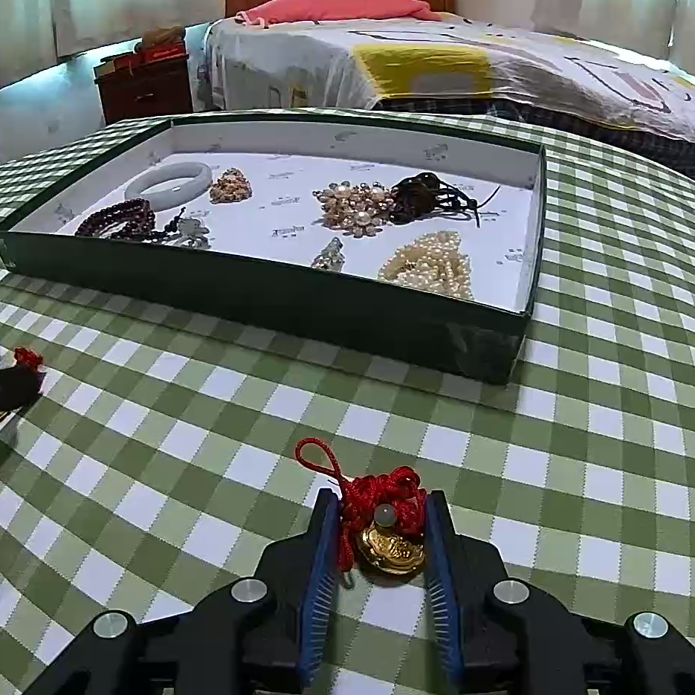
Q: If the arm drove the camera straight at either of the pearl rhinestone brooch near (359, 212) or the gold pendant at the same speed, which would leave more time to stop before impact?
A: The pearl rhinestone brooch.
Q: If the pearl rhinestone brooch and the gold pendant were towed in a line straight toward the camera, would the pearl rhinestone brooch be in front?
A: No.
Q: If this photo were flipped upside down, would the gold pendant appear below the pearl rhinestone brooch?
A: No.
